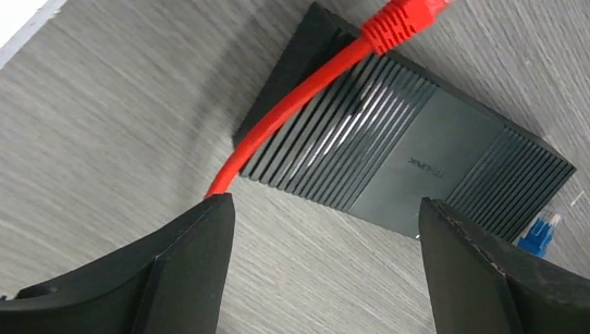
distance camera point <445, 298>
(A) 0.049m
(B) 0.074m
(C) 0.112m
C
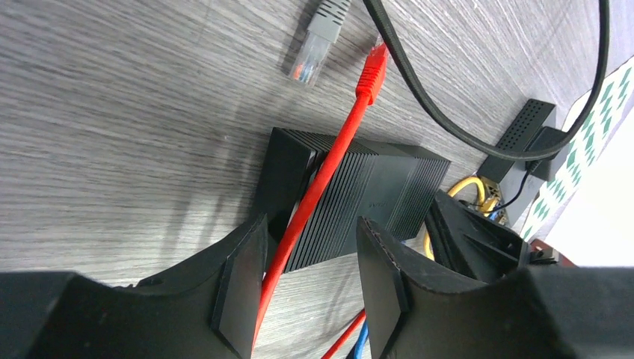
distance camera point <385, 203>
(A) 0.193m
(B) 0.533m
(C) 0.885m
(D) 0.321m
A
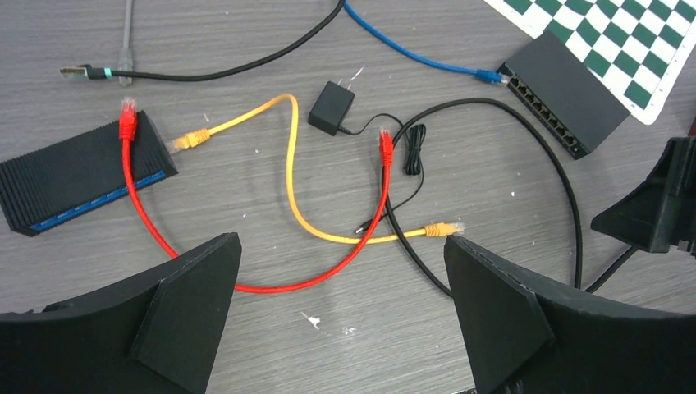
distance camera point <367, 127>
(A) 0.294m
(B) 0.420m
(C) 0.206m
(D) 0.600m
B
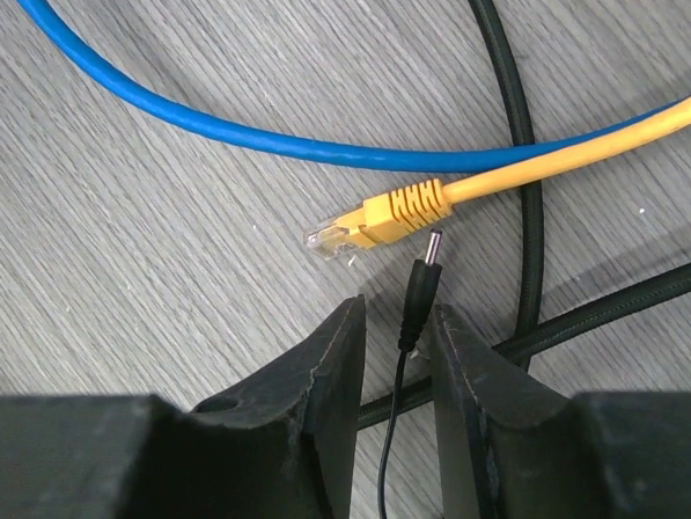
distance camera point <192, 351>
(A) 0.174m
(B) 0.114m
A
